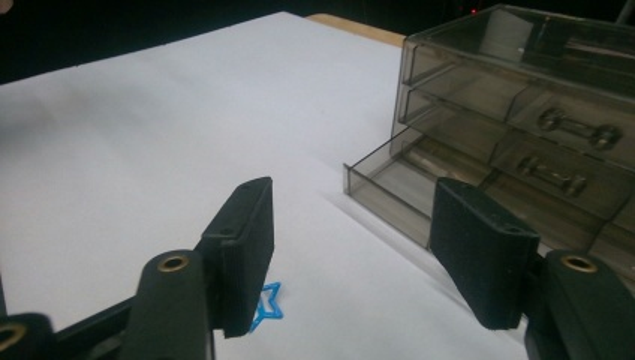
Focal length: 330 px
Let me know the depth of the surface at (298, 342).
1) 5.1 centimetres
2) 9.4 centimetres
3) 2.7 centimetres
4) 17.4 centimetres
4
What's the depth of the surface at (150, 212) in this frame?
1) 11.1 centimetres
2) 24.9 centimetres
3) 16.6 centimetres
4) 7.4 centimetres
2
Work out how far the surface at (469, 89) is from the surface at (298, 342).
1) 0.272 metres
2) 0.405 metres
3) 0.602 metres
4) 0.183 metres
4
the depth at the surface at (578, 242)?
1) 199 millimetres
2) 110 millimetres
1
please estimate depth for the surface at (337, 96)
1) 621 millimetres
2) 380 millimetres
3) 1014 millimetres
2
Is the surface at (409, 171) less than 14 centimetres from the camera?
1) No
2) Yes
1
